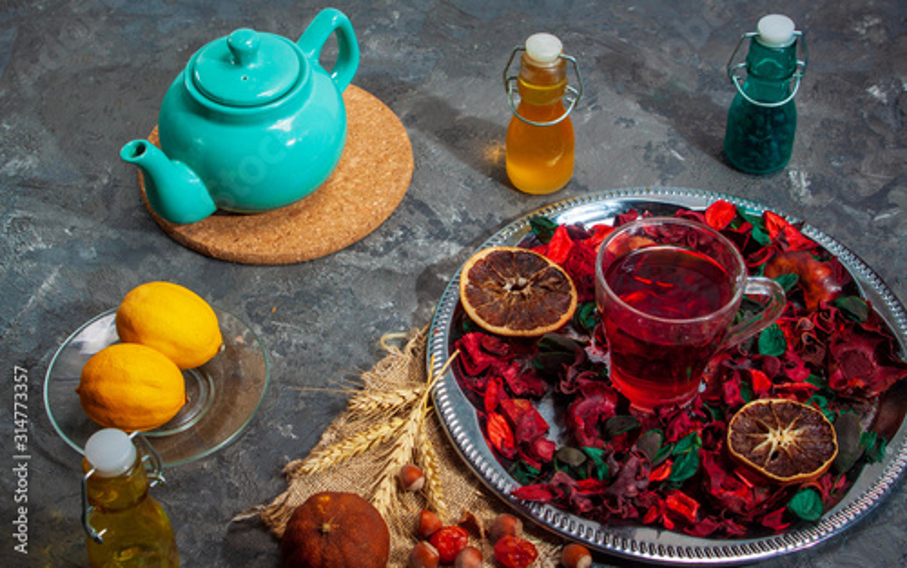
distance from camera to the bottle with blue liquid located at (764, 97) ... 0.97 meters
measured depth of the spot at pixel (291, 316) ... 0.93 meters
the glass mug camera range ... 0.82 meters
